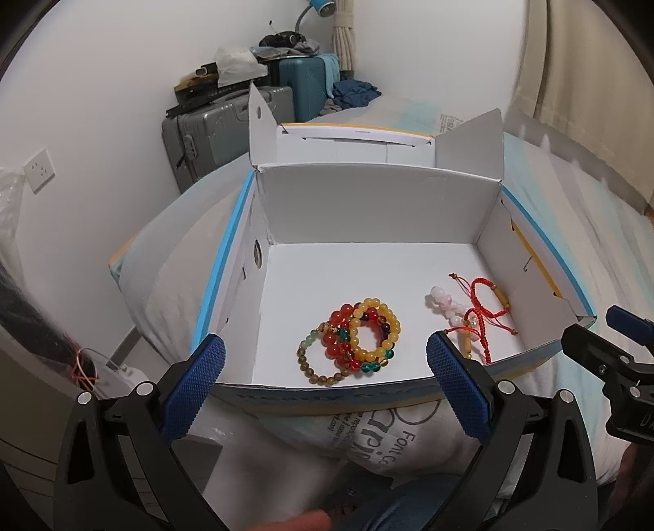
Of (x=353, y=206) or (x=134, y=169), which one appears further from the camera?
(x=134, y=169)

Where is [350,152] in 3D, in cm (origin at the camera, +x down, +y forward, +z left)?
(-23.7, 47.3, -5.1)

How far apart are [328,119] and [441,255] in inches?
29.80

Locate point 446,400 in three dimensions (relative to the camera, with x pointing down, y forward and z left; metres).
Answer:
(0.137, 0.211, -0.125)

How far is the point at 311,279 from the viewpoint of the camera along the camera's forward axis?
309mm

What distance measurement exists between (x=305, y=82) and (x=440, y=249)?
873mm

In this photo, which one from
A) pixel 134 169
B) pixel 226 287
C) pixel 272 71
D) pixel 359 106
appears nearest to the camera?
pixel 226 287

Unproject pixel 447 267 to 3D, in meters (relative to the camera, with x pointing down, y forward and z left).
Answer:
(-0.001, 0.325, -0.173)

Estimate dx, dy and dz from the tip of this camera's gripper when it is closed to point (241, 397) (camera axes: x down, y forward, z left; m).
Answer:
(0.051, 0.015, 0.055)

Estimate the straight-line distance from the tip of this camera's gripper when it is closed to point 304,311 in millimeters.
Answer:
151

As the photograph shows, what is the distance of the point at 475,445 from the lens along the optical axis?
0.18m

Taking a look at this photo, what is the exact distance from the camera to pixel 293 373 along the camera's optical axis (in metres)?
0.23

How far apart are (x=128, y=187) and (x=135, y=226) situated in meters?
0.14

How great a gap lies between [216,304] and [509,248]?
0.35 metres

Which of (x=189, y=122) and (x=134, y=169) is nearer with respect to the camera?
(x=189, y=122)

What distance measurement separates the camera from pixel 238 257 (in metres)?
0.20

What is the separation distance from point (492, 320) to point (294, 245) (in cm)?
28.8

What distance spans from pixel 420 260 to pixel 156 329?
1.300 ft

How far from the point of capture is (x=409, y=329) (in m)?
0.26

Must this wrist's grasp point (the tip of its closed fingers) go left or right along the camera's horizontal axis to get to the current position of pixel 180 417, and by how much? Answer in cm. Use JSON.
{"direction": "left", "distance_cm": 4.9}

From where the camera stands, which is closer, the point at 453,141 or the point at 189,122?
the point at 453,141

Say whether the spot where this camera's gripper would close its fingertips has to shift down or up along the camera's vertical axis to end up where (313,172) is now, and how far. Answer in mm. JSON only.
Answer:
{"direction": "up", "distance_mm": 144}

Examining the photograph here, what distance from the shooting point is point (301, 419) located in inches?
8.69

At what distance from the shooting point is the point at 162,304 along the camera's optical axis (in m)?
0.30

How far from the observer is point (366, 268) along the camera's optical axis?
32.2 centimetres

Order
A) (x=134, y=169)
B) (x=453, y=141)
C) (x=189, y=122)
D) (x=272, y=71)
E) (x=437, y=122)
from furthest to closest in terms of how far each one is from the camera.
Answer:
(x=437, y=122) > (x=272, y=71) > (x=134, y=169) > (x=189, y=122) > (x=453, y=141)

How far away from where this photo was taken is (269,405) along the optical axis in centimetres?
16.8
